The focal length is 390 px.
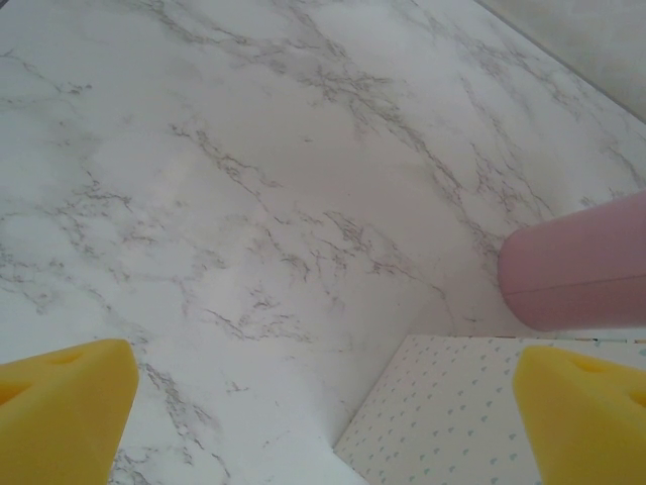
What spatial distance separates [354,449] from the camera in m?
0.27

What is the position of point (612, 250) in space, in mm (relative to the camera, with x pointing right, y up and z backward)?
(209, -6, -279)

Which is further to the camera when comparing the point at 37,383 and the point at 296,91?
the point at 296,91

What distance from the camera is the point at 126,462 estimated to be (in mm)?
249

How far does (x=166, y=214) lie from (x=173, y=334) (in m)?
0.09

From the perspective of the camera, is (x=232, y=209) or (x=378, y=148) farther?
(x=378, y=148)

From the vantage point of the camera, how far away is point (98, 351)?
0.08m

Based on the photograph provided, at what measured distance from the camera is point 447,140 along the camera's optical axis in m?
0.40

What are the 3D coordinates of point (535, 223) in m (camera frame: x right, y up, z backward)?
(0.226, 0.019, -0.412)

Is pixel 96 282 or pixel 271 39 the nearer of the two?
pixel 96 282

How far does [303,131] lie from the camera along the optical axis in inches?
13.57

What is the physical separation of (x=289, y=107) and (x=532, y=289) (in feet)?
0.88

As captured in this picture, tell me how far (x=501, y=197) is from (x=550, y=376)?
0.36 m

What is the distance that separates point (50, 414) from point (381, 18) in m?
0.44

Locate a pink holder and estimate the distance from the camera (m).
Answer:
[575,268], 0.306 m

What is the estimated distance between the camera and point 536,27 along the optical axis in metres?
0.48

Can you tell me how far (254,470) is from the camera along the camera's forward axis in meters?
0.27

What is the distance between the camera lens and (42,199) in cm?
26.7
